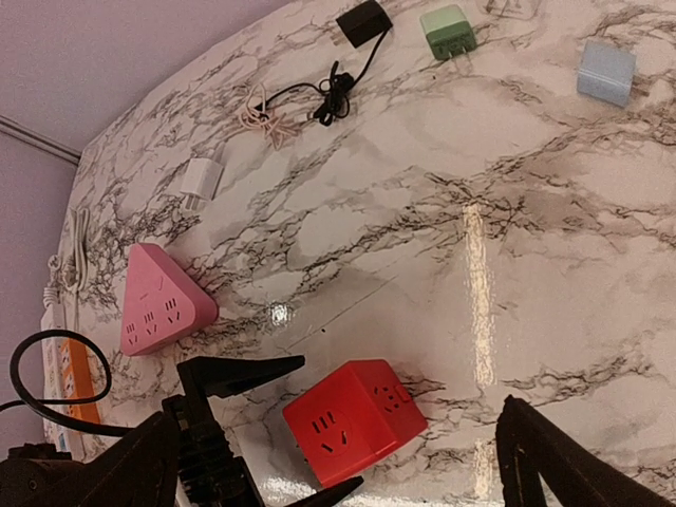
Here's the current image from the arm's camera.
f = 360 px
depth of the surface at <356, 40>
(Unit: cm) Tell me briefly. Looking through the camera, the surface at <356, 40> is about 33.6 cm away.
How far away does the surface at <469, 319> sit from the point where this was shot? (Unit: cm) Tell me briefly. The depth of the surface at <469, 319> is 22.8 cm.
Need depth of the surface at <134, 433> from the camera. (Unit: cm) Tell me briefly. The distance between the lens and the surface at <134, 433> is 7.5 cm.
